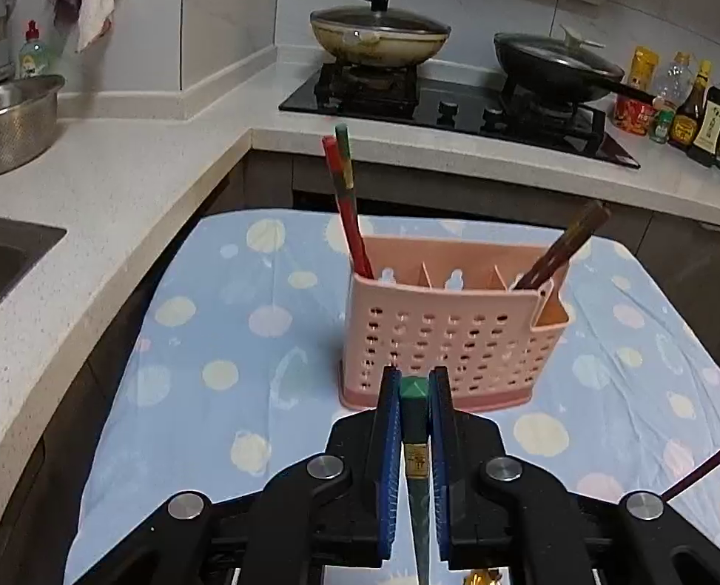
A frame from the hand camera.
Q1. Could you estimate how far the tablecloth @ 235,312 is from the camera?
A1. 474 mm

Q2. Compare the depth of the spot at pixel 694,9 and the spot at pixel 365,133. Which is farther?
A2. the spot at pixel 694,9

Q3. Figure out whether the spot at pixel 390,136 or the spot at pixel 192,156 is nearer the camera.
A3. the spot at pixel 192,156

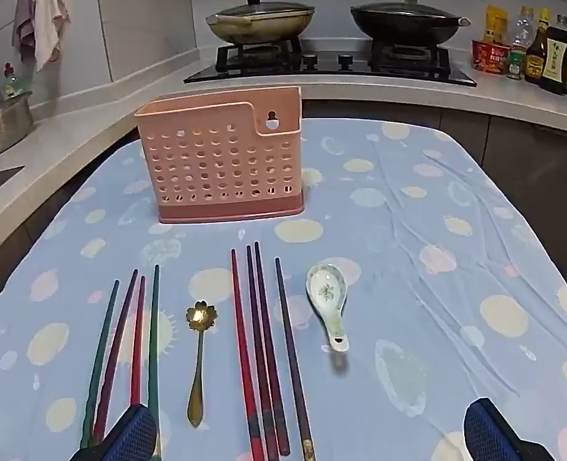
Q4. Could you estimate how far the bench @ 495,269 is from the camera?
A4. 361 mm

Q5. Compare the depth of the pink utensil holder @ 221,164 and the gold spoon @ 198,361. Which is farther?
A5. the pink utensil holder

Q6. Figure out whether the spot at pixel 23,450 or the spot at pixel 495,53 is nearer the camera.
A6. the spot at pixel 23,450

